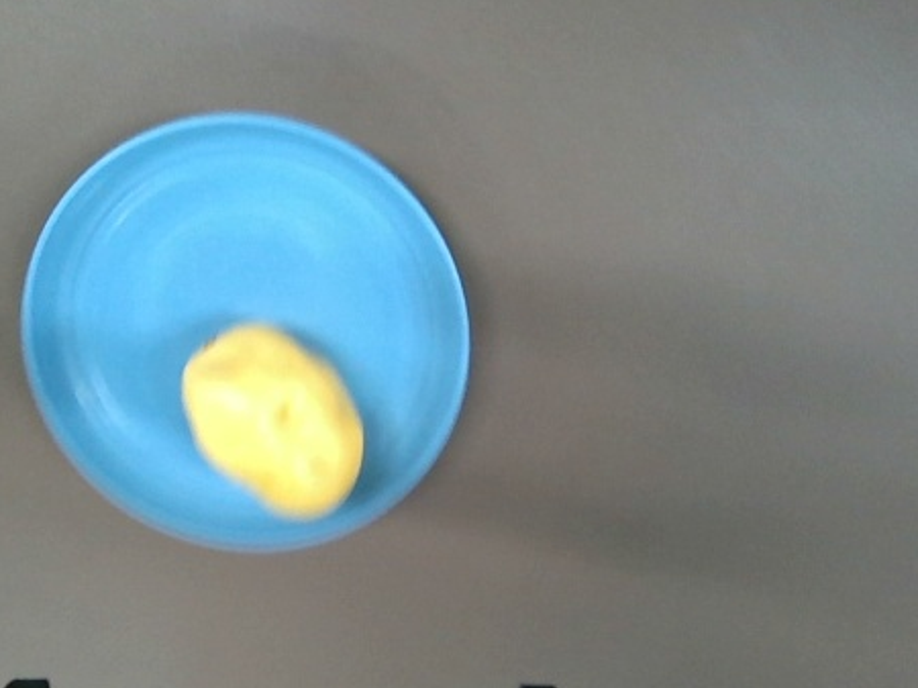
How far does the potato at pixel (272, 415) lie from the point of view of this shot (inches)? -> 13.0 inches.
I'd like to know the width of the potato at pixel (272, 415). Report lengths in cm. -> 8.8 centimetres.
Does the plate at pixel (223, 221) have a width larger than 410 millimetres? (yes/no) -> No.
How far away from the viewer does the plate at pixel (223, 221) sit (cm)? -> 35.0 centimetres.
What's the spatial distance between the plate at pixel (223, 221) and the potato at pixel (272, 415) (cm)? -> 9.1 centimetres.
